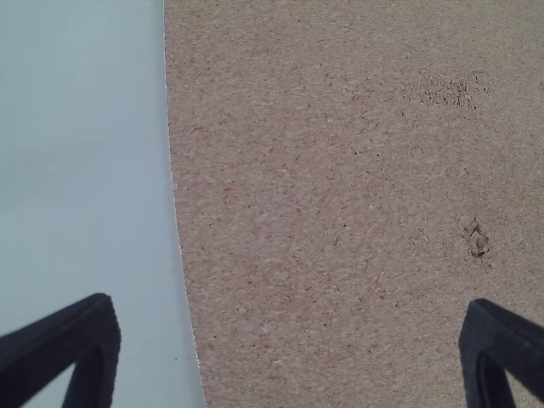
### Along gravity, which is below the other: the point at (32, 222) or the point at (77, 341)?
It's the point at (32, 222).

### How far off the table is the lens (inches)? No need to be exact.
The camera is at 7 inches.

